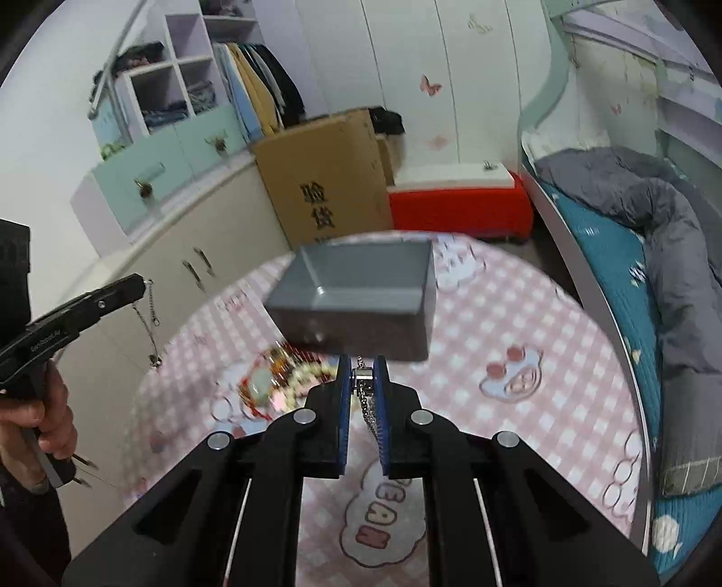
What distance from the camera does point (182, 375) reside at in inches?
11.44

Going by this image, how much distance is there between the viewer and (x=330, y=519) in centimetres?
15.3

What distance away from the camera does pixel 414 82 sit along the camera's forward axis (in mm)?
1208

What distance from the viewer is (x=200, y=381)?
0.279 metres

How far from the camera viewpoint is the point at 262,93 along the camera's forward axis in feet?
3.336

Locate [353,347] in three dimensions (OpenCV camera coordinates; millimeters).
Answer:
(-6, 48, 249)

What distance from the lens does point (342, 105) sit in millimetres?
1385

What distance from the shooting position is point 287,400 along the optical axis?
0.765ft

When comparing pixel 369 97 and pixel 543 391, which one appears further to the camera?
pixel 369 97

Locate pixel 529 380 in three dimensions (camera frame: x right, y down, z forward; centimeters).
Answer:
(14.3, 7.3, 19.6)

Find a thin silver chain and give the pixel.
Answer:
(368, 407)

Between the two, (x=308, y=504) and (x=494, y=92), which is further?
(x=494, y=92)

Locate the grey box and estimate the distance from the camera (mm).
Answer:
[361,289], 326 mm

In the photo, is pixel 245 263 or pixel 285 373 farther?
pixel 245 263

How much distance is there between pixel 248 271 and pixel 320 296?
2.781 feet

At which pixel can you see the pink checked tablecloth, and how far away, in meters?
(519, 316), 0.244 meters

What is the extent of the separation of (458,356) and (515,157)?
1650 millimetres

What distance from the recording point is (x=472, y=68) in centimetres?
105.2

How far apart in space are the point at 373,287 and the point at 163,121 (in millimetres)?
1022

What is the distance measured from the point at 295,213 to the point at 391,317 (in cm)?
108.6
